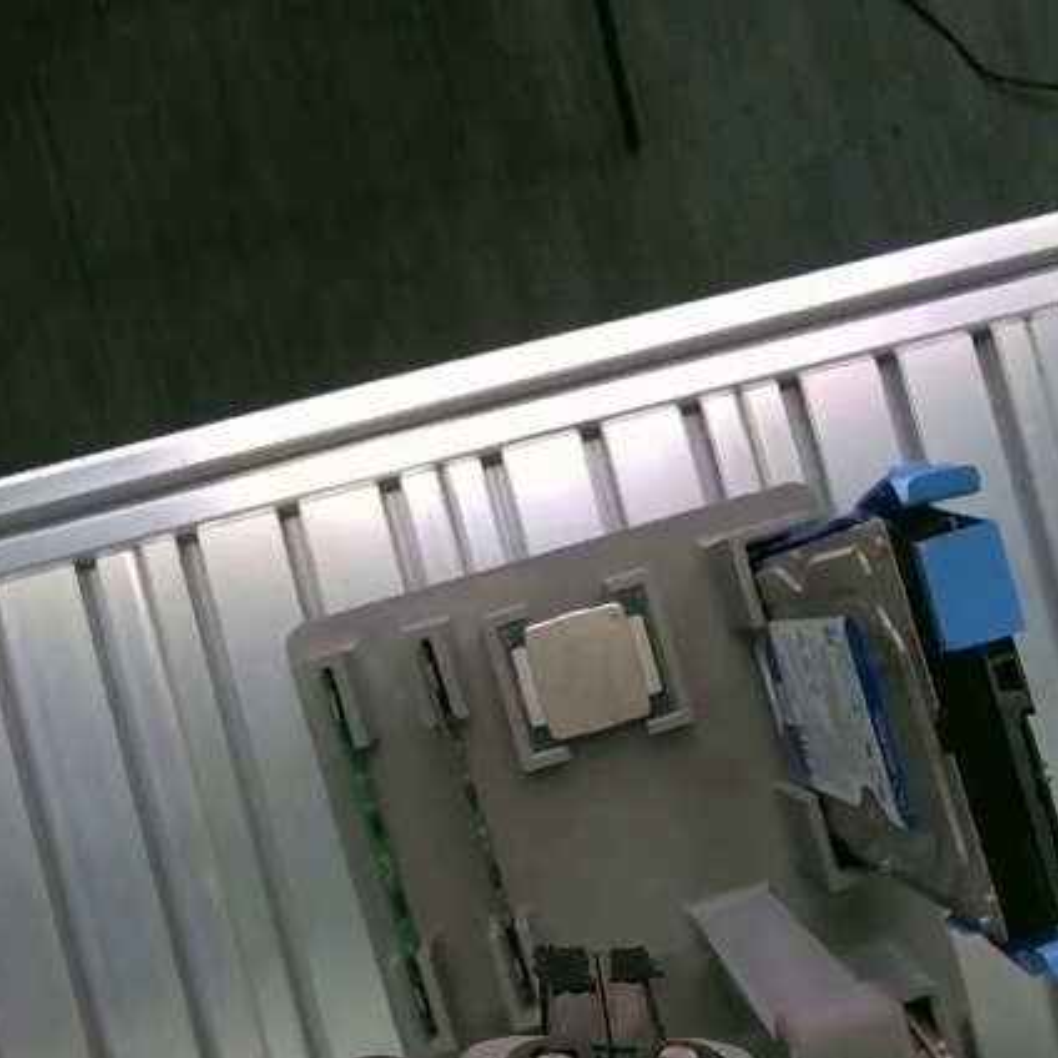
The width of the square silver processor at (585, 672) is 1.9 inches.
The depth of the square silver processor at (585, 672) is 13.9 inches.
